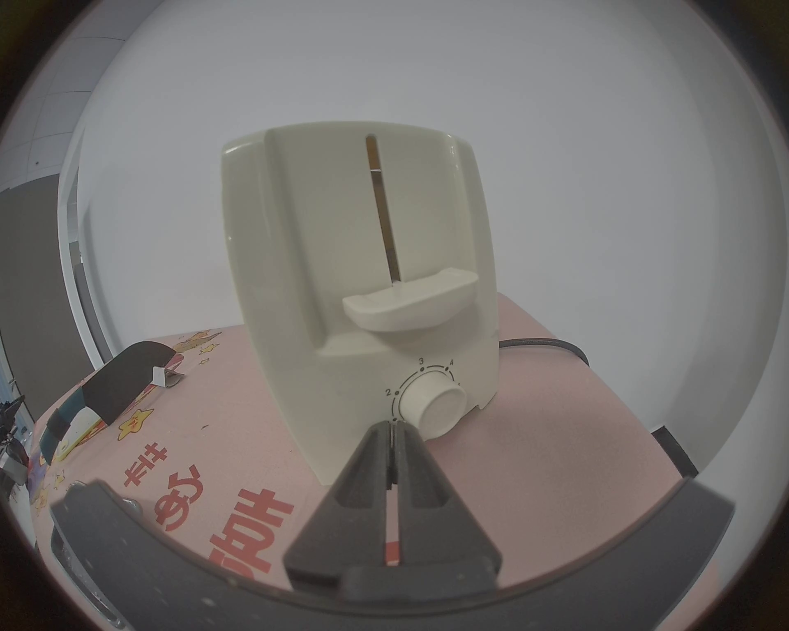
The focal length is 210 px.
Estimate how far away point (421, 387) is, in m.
0.088
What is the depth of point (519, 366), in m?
0.162
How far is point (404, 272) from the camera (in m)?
0.084
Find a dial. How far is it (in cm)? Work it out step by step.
Position in the image: (432, 408)
Edges: (413, 426), (453, 381)
Size in the image = √((453 - 413)² + (426 - 381)²) = 60 px
Real size ≈ 2.5 cm
Depth = focal length · real size / size in the image = 210 · 2.5 / 60 = 8.8 cm
